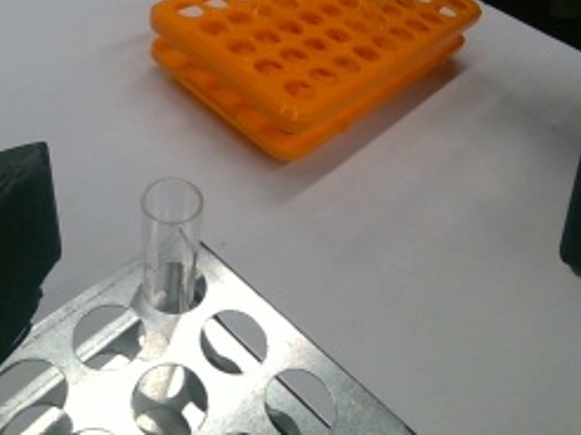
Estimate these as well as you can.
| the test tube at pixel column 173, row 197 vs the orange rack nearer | the test tube |
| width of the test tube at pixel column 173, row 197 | 0.013 m |
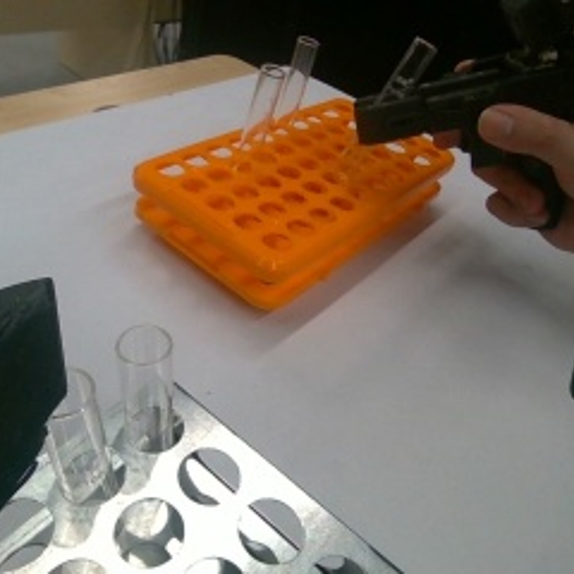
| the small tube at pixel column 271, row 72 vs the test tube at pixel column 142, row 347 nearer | the test tube |
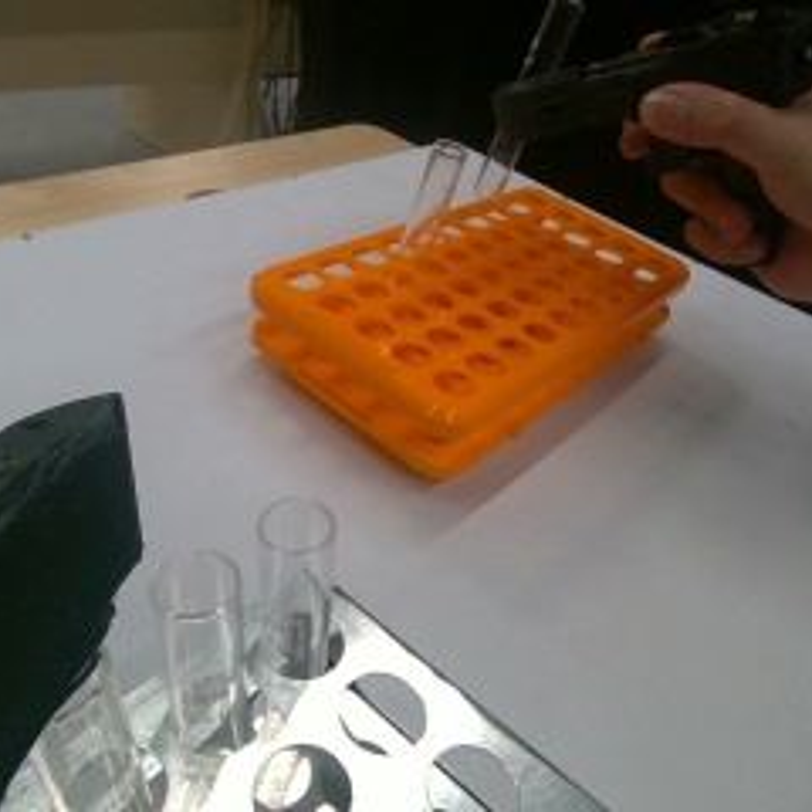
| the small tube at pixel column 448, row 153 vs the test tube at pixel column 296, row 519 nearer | the test tube |
